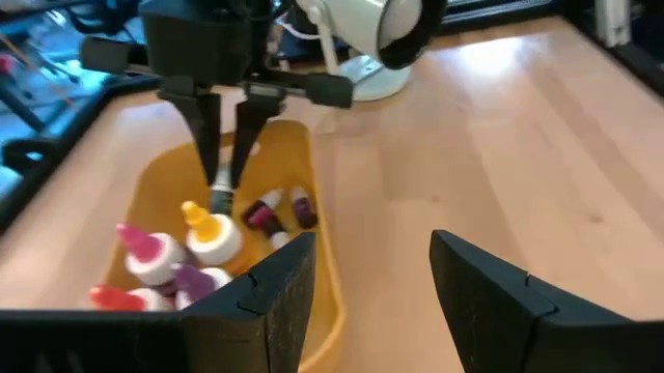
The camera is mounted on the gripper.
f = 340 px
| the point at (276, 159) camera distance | 31.0 centimetres. |
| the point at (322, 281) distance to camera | 27.0 centimetres. |
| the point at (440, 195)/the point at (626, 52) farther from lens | The point at (626, 52). |
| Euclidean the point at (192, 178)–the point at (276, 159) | 7.7 centimetres. |
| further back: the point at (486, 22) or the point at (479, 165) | The point at (486, 22). |
